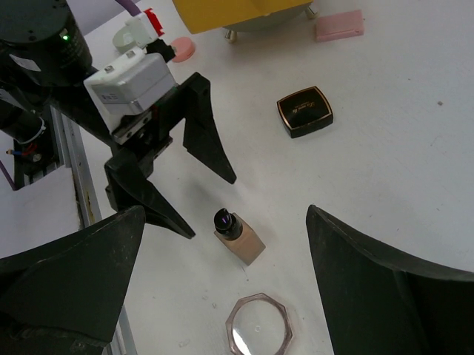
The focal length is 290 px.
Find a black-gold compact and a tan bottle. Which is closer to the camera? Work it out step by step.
Black-gold compact: pixel (305, 110), depth ≈ 40.2 cm
Tan bottle: pixel (234, 232), depth ≈ 28.2 cm
Compare the depths: 28.2 < 40.2
Closer: tan bottle
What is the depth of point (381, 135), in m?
0.37
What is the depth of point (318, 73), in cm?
45.3
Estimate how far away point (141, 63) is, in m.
0.20
